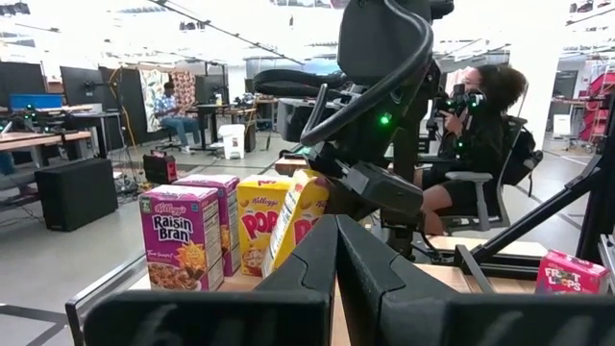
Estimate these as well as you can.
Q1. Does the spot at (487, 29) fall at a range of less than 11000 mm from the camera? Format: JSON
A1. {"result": true}

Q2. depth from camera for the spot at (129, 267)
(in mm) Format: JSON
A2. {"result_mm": 381}

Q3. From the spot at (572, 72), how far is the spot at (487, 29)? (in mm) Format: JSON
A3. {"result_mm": 1699}

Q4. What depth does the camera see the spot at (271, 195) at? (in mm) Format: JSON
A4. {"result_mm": 362}

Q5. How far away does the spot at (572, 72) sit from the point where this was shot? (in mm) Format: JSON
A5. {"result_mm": 4958}

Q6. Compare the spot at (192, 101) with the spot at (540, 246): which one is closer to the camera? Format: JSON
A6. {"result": "spot at (540, 246)"}

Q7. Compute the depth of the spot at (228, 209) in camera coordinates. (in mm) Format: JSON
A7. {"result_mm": 375}

